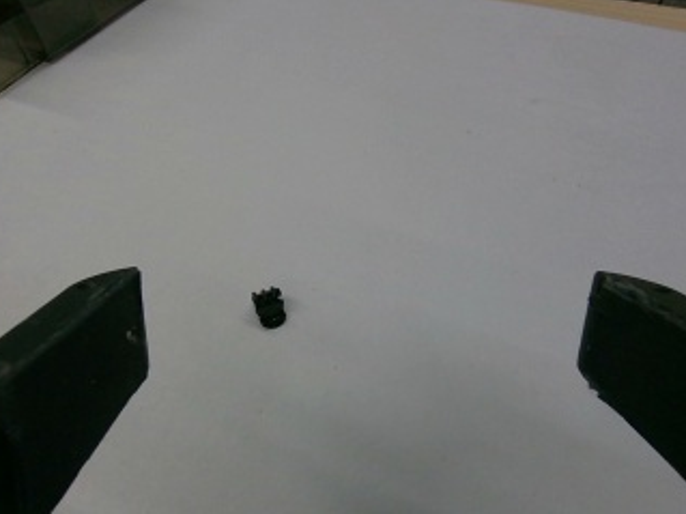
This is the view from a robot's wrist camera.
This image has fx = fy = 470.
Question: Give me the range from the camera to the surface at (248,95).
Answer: about 28.0 cm

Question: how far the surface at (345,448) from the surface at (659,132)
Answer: about 24.1 cm

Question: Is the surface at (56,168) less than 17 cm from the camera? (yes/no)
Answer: no

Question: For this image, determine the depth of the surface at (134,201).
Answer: about 22.3 cm

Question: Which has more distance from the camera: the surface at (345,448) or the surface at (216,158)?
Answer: the surface at (216,158)

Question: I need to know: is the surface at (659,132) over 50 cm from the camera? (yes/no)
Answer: no

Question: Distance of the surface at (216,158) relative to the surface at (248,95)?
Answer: about 5.9 cm

